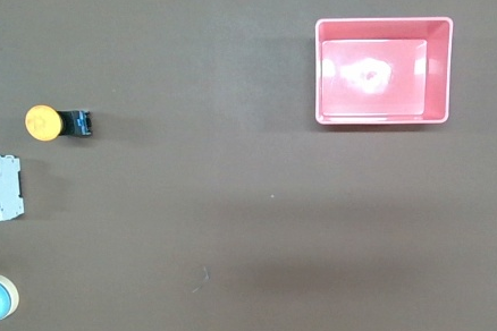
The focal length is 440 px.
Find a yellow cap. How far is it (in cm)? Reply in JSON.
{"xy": [44, 125], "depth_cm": 47.7}
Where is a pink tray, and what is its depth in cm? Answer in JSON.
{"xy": [381, 68], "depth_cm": 53.1}
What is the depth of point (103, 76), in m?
0.541
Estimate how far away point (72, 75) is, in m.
0.542
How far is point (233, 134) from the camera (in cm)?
55.2
